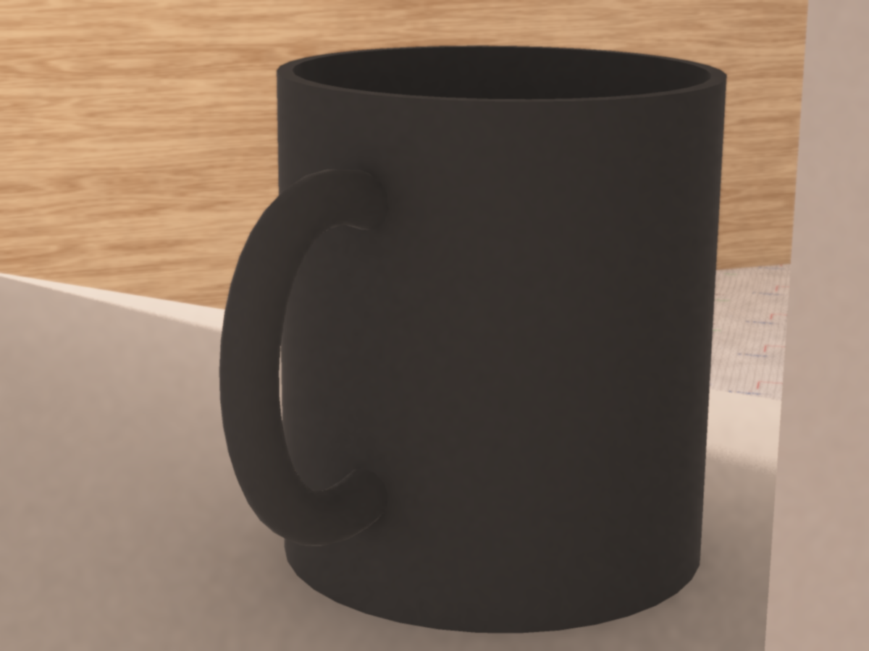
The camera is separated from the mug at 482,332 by 12 inches.
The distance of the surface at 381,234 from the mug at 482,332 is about 1 inch.
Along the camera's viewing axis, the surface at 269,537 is 14 inches out.
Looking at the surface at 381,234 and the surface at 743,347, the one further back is the surface at 743,347.
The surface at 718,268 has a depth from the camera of 186 inches.
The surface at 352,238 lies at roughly 12 inches from the camera.
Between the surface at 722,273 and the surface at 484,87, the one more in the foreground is the surface at 484,87.
